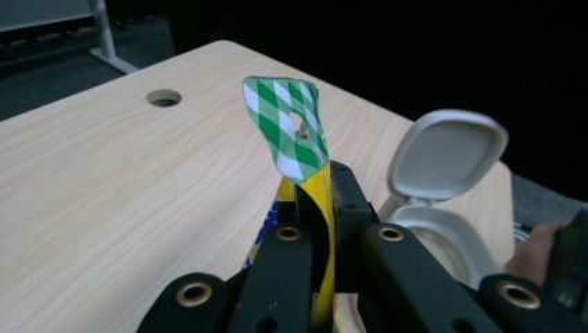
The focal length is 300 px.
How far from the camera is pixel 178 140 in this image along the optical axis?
392 millimetres

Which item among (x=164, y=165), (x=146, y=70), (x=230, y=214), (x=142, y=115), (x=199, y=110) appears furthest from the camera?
(x=146, y=70)

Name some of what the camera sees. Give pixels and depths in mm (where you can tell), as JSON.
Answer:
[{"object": "green-and-white checked strip", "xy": [286, 124]}, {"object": "lid", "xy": [447, 157], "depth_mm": 228}, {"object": "yellow film", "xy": [321, 189]}]

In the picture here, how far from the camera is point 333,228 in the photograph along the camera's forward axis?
0.270ft

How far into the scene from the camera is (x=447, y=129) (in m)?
0.209

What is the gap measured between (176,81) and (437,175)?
424mm

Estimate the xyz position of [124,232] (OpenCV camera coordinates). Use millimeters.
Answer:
(-164, 63, 288)

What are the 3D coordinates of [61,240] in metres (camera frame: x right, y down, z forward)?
(-0.210, 0.067, 0.270)

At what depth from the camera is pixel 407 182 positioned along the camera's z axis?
0.790ft

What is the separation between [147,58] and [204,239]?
191.8cm

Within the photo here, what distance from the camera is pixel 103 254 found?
26.8 centimetres

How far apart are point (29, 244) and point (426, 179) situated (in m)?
0.344

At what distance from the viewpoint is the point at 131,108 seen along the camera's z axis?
0.420m

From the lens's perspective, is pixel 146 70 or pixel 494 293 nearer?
pixel 494 293

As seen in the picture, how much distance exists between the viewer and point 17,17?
132.8 cm

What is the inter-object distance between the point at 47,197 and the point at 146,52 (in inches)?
75.92

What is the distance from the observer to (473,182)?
9.43 inches

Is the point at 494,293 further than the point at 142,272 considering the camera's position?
No
